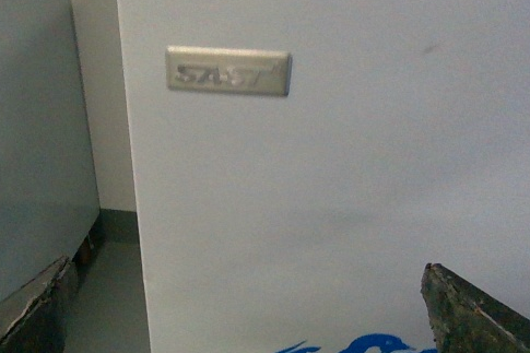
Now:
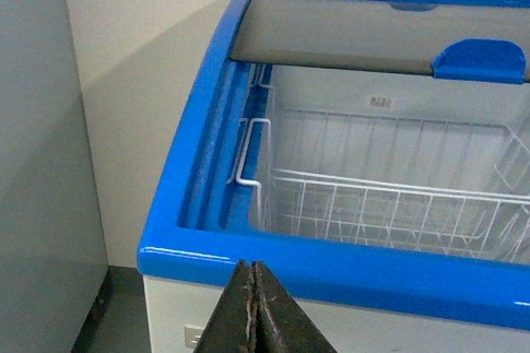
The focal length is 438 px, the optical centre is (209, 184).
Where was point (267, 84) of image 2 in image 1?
hidden
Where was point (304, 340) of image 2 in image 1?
on the gripper
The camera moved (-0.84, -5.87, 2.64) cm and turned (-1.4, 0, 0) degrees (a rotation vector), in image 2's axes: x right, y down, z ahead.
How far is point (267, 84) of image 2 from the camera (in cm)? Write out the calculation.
Same point in image 1: hidden, so can't triangulate
Depth by eye ~ 59.4 cm
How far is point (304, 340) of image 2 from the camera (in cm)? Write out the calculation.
Same point in image 1: it moves with the camera, so can't triangulate
Depth by eye ~ 7.3 cm
